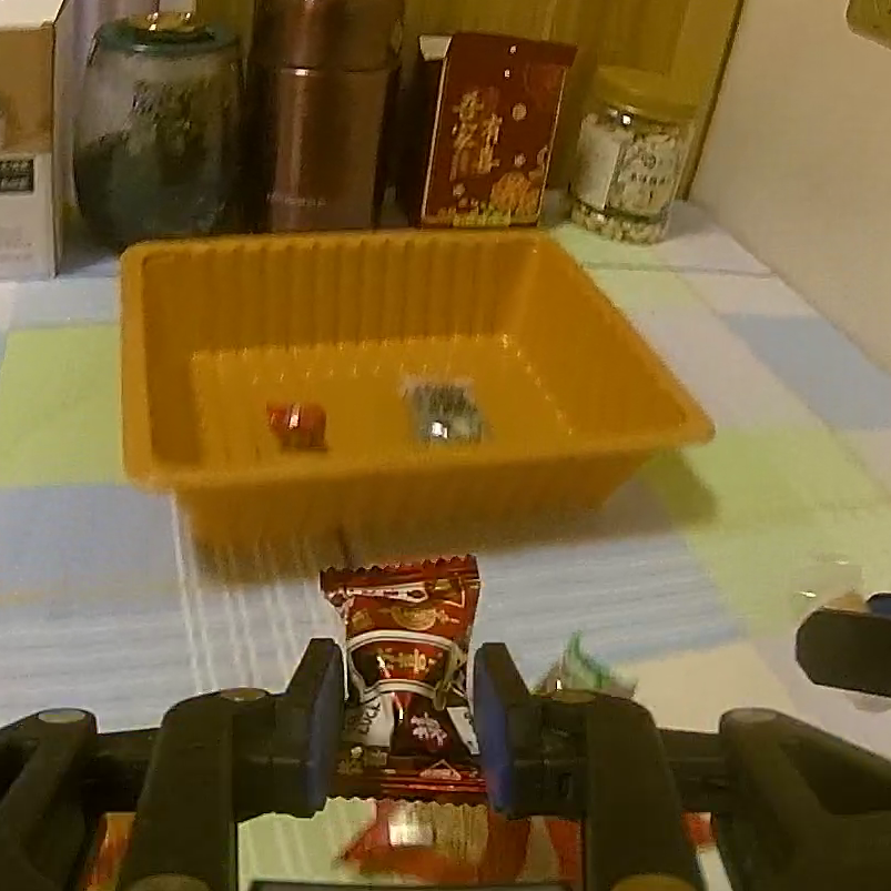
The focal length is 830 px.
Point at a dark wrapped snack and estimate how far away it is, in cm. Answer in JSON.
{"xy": [446, 412], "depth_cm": 42.8}
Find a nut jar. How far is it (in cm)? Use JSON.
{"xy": [635, 157], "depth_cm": 63.9}
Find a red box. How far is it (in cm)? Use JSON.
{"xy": [490, 129], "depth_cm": 59.2}
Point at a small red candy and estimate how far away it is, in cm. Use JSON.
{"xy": [296, 423], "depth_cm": 42.2}
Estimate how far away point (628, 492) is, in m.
0.435
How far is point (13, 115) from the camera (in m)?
0.442
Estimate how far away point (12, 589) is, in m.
0.326
